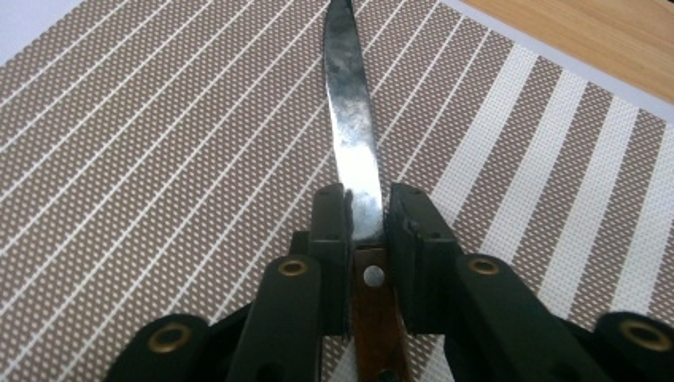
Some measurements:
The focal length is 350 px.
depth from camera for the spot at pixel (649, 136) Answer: 13.8 cm
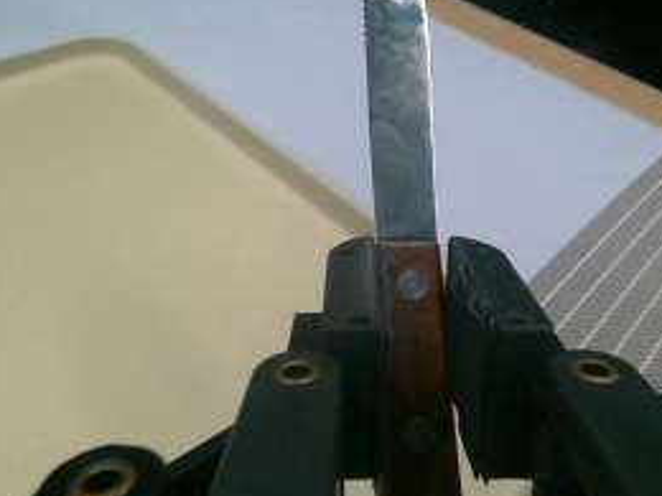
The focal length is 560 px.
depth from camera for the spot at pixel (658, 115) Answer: 41.2 cm
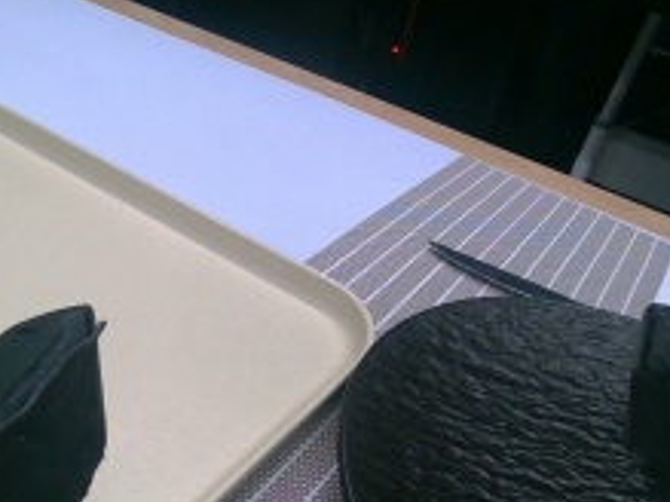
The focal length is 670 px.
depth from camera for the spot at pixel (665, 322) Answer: 8.9 cm
